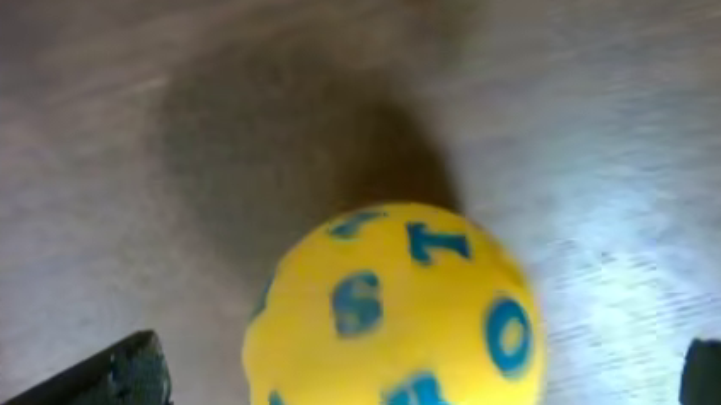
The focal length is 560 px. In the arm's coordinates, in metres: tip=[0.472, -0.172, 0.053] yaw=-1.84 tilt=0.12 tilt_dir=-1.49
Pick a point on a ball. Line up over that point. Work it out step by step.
Ball: at (394, 347)
Spot straight below the gripper: (431, 362)
Error right in the picture ≈ -0.006 m
Error up in the picture ≈ 0.003 m
Picture right, in the arm's axes = (cos(yaw), sin(yaw)) = (cos(-1.84), sin(-1.84)) = (-0.266, -0.964)
Picture up, in the arm's axes = (-sin(yaw), cos(yaw)) = (0.964, -0.266)
Move = error right × picture right + error up × picture up = -0.006 × (-0.266, -0.964) + 0.003 × (0.964, -0.266) = (0.004, 0.005) m
New position = tip + move = (0.472, -0.172) + (0.004, 0.005) = (0.476, -0.167) m
Distance to move = √(0.004² + 0.005²) = 0.006 m
Lined up before the move (within 0.02 m)? 0.006 < 0.02, so yes
